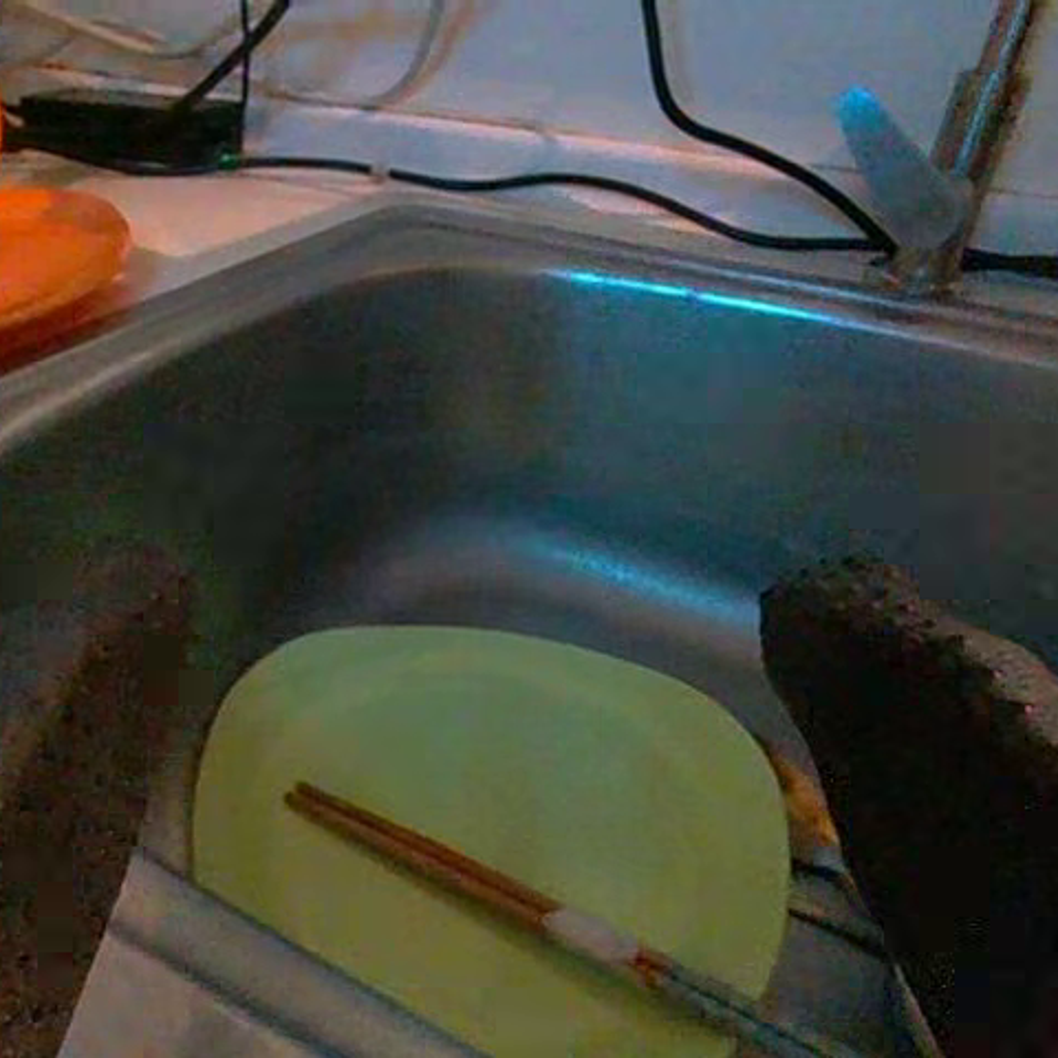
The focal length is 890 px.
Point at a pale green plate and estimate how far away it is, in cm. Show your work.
Pixel: (492, 816)
Edges: (198, 771), (785, 911)
Apparent size = √((785 − 198)² + (911 − 771)²) = 603 px
Actual size ≈ 22.5 cm
Distance from the camera = focal length × actual size / apparent size = 890 × 22.5 / 603 = 33.2 cm
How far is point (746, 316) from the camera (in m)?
0.396
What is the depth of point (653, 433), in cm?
43.2
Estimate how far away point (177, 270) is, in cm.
38.5
